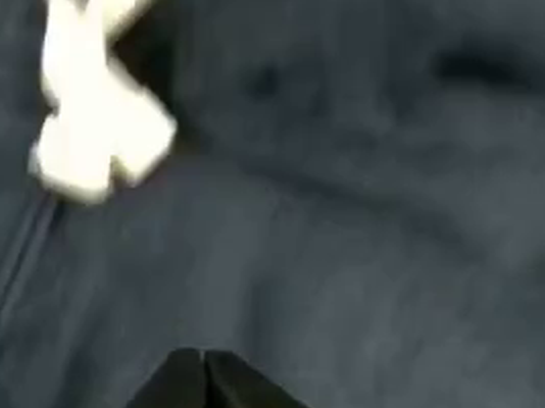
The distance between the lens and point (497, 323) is 18.3 centimetres.
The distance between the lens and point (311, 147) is 17.6 centimetres.
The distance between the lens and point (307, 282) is 16.8 centimetres.
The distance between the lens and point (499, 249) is 18.8 centimetres.
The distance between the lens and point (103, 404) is 13.7 centimetres.
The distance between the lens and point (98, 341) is 14.3 centimetres.
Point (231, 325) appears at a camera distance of 15.6 centimetres.
